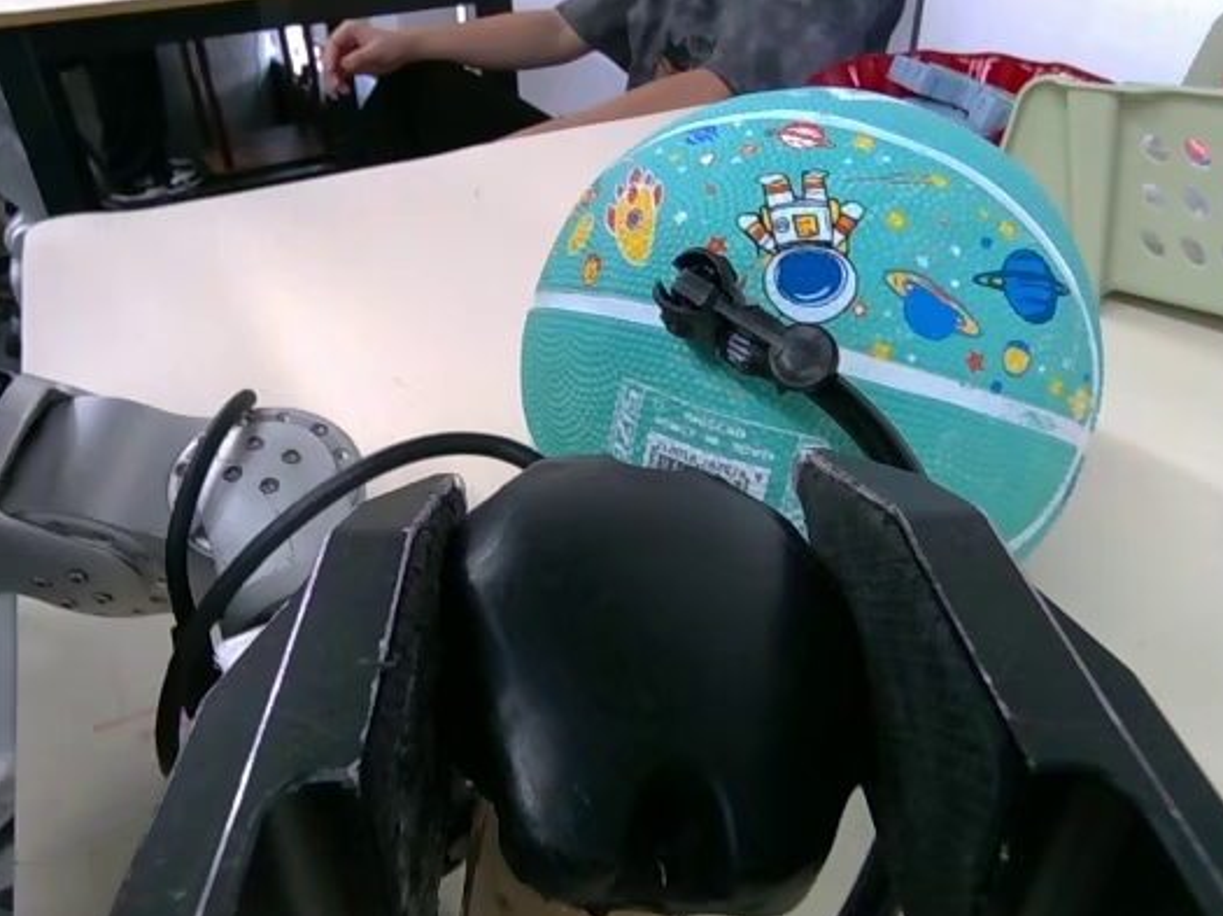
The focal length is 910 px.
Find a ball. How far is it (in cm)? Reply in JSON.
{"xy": [874, 222], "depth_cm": 21.8}
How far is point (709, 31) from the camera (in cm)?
112.3
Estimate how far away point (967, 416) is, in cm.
21.9
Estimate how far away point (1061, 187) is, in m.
0.467
